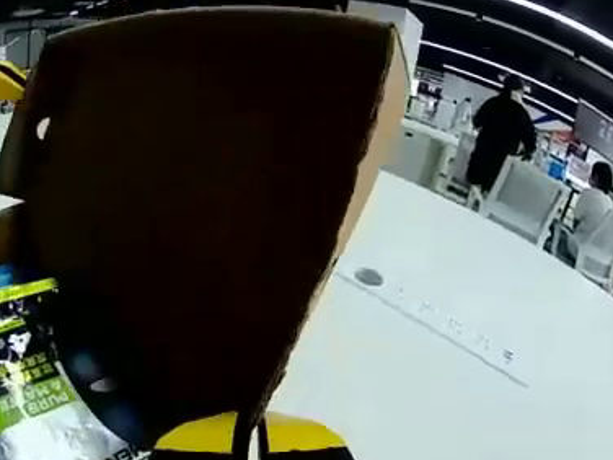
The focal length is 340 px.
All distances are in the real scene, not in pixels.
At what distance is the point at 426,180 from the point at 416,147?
0.360 metres

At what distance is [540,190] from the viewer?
1.676m

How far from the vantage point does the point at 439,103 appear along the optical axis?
4.962 meters

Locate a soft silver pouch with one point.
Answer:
[13,400]

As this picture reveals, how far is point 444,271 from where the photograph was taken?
519 millimetres

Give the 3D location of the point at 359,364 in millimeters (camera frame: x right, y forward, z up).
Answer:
(53, 305, -125)

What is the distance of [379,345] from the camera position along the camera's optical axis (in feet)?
1.101

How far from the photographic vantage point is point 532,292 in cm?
54.0

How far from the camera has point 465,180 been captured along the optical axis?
8.637ft

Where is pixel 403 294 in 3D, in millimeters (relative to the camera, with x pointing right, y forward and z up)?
(128, 431, -81)

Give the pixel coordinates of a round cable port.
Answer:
(372, 276)

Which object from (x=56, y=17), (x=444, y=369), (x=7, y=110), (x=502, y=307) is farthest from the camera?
(x=56, y=17)

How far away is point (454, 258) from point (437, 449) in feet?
1.289

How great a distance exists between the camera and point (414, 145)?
9.728 ft

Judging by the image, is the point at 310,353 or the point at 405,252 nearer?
the point at 310,353

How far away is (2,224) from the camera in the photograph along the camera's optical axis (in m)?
0.226

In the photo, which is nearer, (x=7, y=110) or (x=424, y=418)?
(x=424, y=418)

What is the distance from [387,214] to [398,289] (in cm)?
26.5

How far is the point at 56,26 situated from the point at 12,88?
24.654 feet
